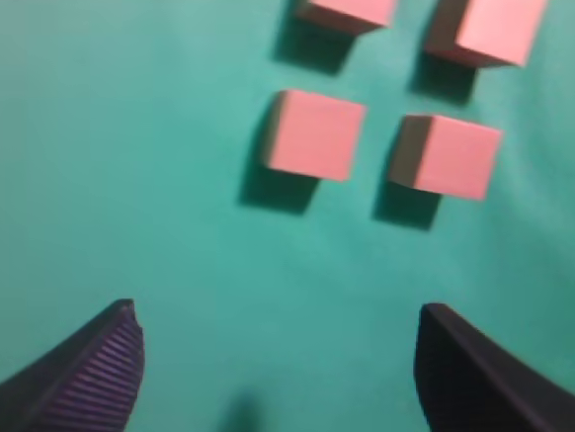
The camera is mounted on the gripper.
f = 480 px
Q: In this image, is the green table at (112, 169) over 0.44 m away from the camera? Write 1 for yes and 0 for no.
A: 0
Q: Which is at less depth: the point at (483, 248) or the point at (104, 150)?
A: the point at (104, 150)
Q: please estimate depth for the point at (189, 410)
No need to be exact.
A: around 0.22 m
